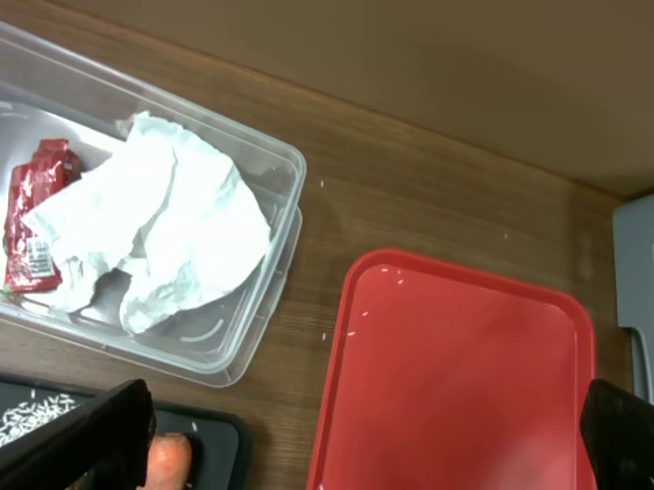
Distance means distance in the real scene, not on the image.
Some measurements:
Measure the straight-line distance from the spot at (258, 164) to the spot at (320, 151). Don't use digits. One hundred thirteen millimetres.
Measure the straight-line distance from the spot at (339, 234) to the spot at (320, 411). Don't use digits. One hundred seventy-four millimetres.
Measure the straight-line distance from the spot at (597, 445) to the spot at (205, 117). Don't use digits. Three hundred forty-two millimetres.
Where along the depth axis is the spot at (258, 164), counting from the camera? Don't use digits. Three hundred ninety-one millimetres.
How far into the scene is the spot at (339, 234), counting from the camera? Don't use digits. Four hundred sixty-two millimetres.
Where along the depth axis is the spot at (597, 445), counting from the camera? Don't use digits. Eighty-four millimetres.
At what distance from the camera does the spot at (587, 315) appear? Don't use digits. Four hundred seventy-nine millimetres.
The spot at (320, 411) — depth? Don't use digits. Four hundred three millimetres.
